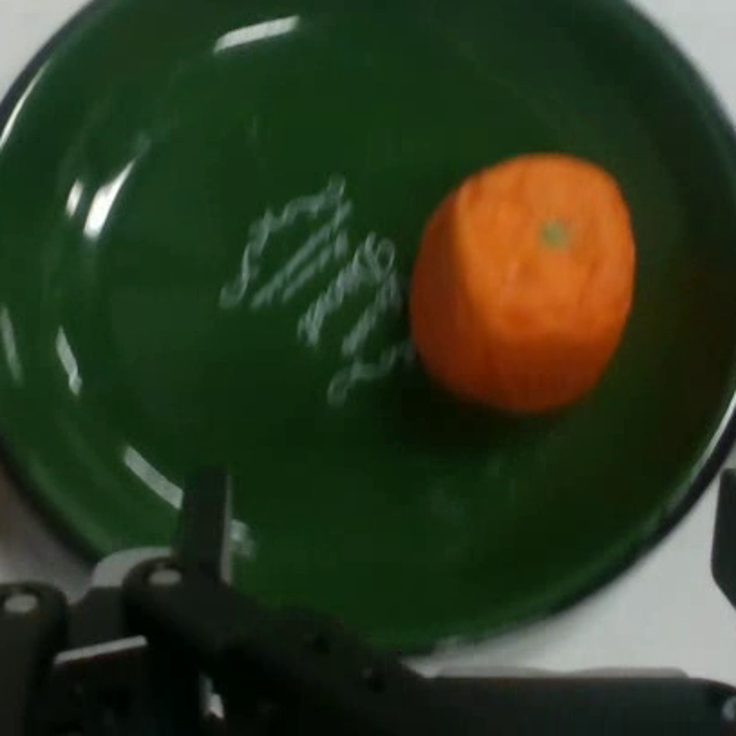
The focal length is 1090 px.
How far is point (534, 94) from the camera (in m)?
0.34
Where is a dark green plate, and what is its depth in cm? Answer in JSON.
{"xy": [210, 174], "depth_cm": 33.3}
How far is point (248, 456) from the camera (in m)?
0.30
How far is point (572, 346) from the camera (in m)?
0.27
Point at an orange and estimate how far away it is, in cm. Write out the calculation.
Location: (525, 266)
Edges: (522, 156), (522, 411)
Size in pixels = 411 - 156 = 255 px
True size ≈ 6.7 cm
Depth = focal length * true size / size in pixels = 1090 * 6.7 / 255 = 28.6 cm
